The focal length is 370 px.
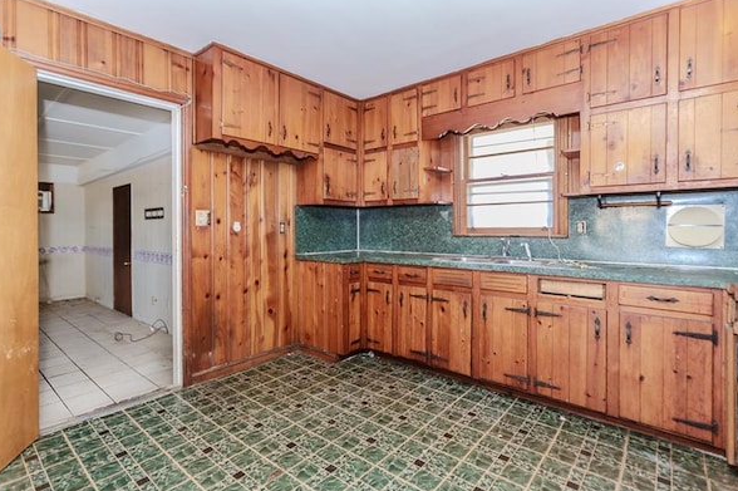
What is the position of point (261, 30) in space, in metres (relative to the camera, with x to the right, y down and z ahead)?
(-0.78, -1.55, 2.66)

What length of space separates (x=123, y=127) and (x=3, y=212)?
3.02m

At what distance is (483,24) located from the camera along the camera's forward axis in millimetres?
2582

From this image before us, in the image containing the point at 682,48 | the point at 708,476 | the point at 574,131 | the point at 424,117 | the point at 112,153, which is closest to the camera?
the point at 708,476

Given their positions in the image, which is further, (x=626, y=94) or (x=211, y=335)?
(x=211, y=335)

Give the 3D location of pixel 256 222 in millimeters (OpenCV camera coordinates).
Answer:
(-1091, -221, 3589)

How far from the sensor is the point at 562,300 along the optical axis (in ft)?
8.41

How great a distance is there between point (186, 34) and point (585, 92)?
2.96m

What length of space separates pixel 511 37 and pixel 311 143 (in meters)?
1.95

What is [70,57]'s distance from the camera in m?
2.39

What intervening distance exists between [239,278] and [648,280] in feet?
10.3

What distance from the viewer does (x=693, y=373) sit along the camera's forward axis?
7.00ft

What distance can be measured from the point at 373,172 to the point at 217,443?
112 inches

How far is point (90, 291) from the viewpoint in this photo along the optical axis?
276 inches

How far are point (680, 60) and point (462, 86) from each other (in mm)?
1531

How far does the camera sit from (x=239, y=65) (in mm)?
2991

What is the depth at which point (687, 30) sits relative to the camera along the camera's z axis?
7.65ft

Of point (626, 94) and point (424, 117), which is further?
point (424, 117)

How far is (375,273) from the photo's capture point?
360 cm

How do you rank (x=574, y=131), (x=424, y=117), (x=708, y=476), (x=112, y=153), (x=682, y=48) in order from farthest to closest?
(x=112, y=153) → (x=424, y=117) → (x=574, y=131) → (x=682, y=48) → (x=708, y=476)

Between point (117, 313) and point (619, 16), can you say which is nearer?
point (619, 16)

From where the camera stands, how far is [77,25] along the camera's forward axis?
7.90 feet

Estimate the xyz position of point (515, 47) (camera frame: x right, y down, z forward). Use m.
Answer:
(1.16, -1.57, 2.91)
